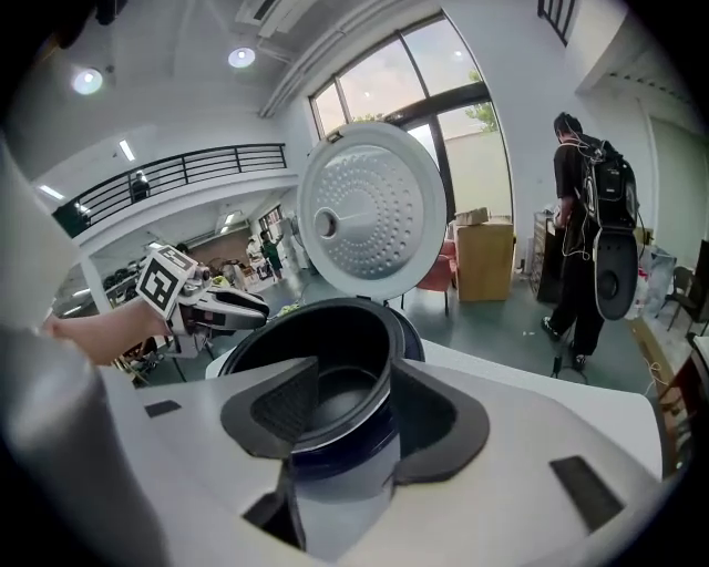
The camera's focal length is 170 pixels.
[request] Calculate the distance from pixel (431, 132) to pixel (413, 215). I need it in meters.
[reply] 3.107 m
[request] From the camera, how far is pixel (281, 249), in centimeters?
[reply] 499.1 cm
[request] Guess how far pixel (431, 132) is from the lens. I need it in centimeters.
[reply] 200.8 cm
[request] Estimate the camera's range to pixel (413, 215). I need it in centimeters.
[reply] 19.4 cm
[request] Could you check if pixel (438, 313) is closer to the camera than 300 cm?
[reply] yes
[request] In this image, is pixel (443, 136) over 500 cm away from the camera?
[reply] no
